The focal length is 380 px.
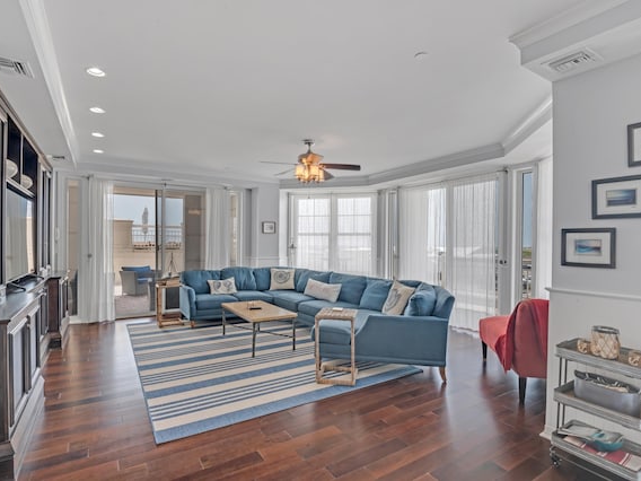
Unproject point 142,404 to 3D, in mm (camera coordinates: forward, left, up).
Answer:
(3074, 1452, -1340)

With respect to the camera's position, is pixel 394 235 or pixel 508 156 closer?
pixel 508 156

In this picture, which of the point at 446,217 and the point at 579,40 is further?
the point at 446,217

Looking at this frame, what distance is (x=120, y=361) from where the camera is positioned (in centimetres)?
413

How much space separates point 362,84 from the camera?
10.1 feet

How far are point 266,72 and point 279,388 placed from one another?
2.67 metres

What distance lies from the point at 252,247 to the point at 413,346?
4.65 metres

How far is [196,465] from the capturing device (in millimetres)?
2268

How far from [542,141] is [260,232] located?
5.11m

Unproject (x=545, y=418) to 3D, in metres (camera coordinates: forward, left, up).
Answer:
(2.84, -1.67, -1.32)

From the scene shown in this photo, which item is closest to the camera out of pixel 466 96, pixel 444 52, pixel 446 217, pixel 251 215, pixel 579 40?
pixel 579 40

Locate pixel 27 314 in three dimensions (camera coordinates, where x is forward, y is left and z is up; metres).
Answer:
(2.65, 2.07, -0.52)

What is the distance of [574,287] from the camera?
2.53 metres

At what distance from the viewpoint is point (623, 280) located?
2.30 metres

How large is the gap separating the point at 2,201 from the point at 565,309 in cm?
416

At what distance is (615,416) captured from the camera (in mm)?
2095

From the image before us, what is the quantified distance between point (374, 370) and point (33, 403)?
2.92 meters

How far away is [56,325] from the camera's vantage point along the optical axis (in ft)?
15.0

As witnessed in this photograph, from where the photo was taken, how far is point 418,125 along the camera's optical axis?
4.20 m

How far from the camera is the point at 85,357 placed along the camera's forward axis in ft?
14.0

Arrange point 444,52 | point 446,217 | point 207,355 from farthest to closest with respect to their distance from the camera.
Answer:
point 446,217, point 207,355, point 444,52

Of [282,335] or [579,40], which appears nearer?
[579,40]

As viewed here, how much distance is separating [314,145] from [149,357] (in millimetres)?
3287
